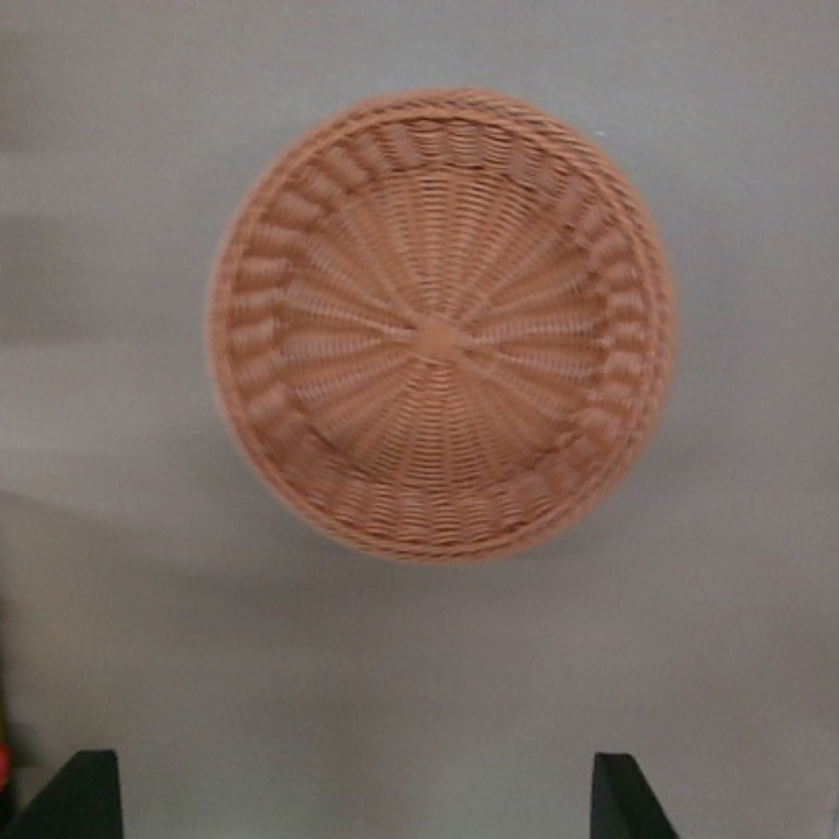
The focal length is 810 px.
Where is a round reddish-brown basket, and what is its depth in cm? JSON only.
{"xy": [442, 299], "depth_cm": 53.6}
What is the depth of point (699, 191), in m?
0.522
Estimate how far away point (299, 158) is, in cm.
47.3
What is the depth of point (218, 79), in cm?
51.7
